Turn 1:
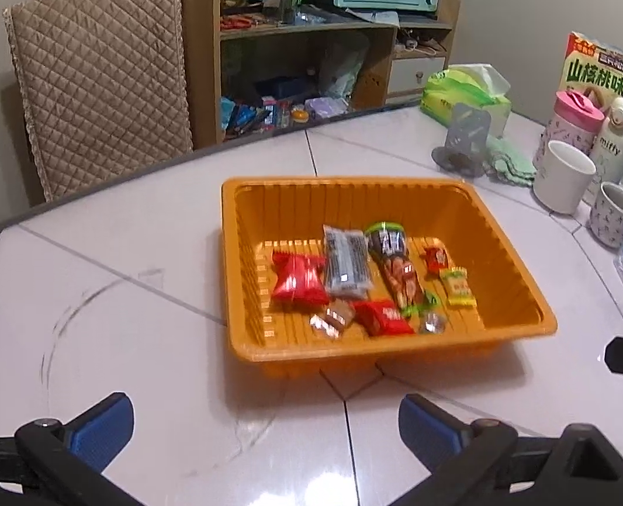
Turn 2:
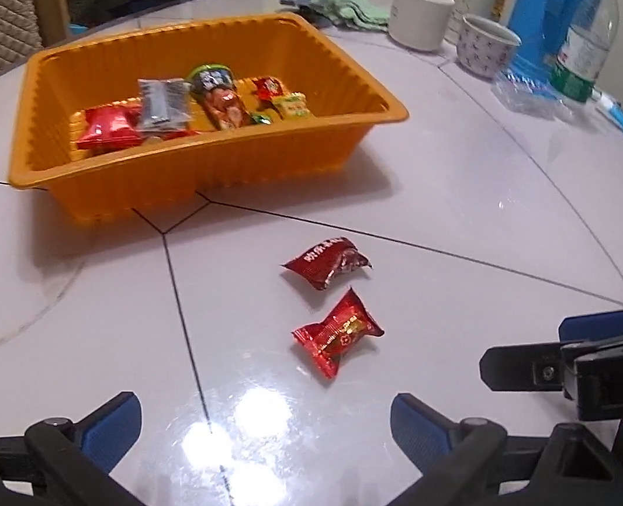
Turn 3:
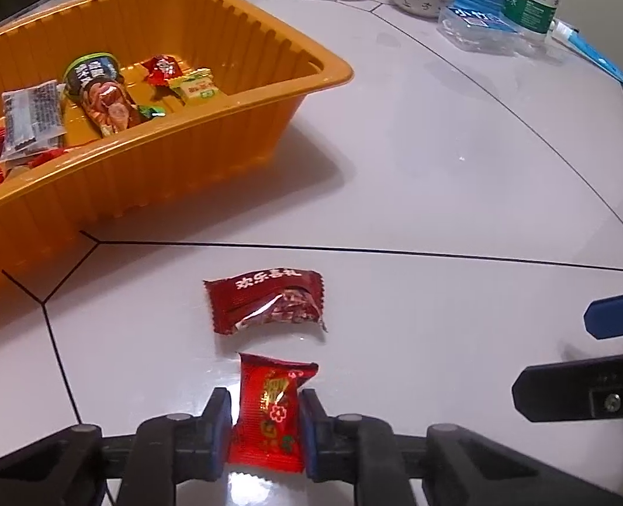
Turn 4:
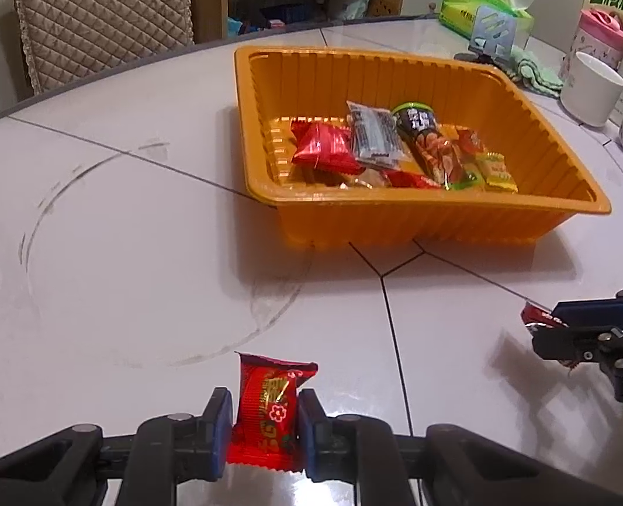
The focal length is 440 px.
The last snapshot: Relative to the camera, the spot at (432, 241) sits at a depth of 0.322 m.
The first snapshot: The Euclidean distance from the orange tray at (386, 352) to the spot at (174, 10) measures 1.014 m.
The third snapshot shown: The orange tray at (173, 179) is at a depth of 0.219 m.
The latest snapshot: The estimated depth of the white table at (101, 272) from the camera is 0.268 m.
